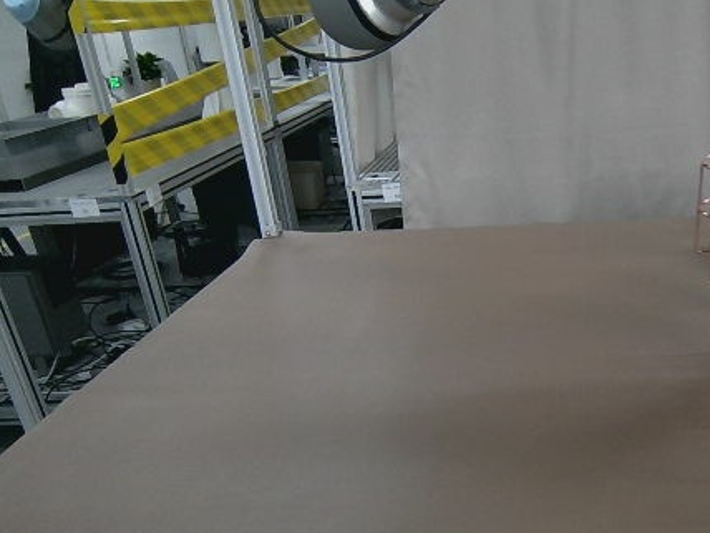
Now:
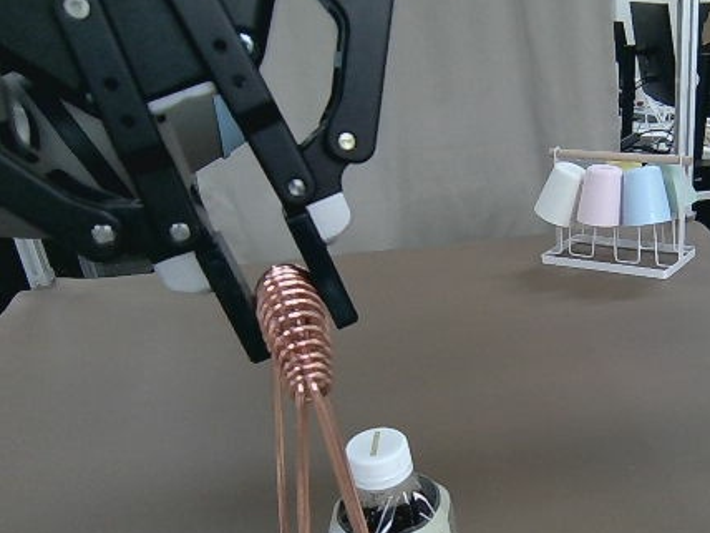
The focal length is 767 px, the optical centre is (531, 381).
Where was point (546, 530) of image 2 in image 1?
out of view
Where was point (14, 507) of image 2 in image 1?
[269, 410]
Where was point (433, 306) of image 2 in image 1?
[615, 275]
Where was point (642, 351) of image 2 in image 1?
out of view
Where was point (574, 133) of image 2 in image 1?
out of view
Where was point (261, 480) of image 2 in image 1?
[467, 409]
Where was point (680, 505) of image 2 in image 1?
out of view
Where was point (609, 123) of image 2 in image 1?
out of view
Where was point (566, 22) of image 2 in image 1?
out of view
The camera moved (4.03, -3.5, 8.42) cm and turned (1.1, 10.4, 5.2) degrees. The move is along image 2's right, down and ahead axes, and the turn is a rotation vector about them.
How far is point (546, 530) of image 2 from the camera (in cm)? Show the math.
Same point in image 1: out of view, so can't triangulate
Estimated depth: about 64.2 cm
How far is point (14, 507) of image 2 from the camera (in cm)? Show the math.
Same point in image 1: (269, 410)
Lens distortion: small
With the camera's turn undone = (269, 410) rotated by (-1.1, -10.4, -5.2) degrees = (106, 460)
Parallax in x = 106 - 14 = 92 px
Pixels from centre = 106 - 531 = -425 px
Depth = (focal length * move right - pixels from centre * move ahead) / parallax = (767 * 4.03 - (-425) * 8.42) / 92 = (3091.01 - (-3578.5)) / 92 = 6669.51 / 92 = 72.5 cm
